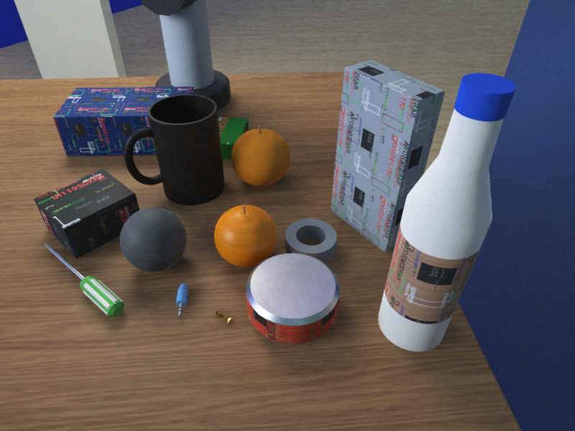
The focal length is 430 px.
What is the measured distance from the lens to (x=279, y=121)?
2.288 feet

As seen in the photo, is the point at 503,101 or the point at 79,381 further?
the point at 79,381

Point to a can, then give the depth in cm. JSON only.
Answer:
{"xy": [292, 298], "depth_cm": 37.5}

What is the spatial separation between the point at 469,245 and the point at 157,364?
26.7 cm

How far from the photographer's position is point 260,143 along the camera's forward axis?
516 mm

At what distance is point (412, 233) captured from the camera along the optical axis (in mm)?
308

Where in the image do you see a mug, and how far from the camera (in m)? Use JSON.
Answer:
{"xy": [182, 149], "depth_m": 0.477}

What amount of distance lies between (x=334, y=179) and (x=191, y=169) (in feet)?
0.541

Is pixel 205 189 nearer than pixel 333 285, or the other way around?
pixel 333 285

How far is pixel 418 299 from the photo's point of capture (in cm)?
33.5

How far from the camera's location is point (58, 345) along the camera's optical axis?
0.376 metres

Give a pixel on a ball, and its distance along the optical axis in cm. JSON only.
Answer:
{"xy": [153, 239], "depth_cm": 40.3}

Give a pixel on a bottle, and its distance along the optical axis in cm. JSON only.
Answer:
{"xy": [445, 219], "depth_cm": 28.6}

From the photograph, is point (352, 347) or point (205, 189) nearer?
point (352, 347)

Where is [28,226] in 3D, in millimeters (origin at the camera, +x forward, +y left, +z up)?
(495, 298, -13)

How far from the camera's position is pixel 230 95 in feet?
2.474

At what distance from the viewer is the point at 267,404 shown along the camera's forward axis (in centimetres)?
33.8

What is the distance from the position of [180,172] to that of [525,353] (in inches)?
31.31

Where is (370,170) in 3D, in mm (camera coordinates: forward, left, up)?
(437, -84, 46)

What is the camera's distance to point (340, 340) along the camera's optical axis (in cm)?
38.4

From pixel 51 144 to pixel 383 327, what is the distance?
1.779ft
